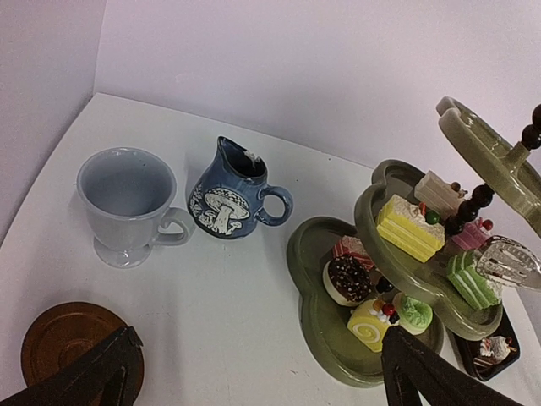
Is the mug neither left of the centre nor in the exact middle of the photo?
no
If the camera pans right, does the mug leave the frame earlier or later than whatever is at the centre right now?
earlier
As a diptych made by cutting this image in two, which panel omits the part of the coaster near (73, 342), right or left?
right
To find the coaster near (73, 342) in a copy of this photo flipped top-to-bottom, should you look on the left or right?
left
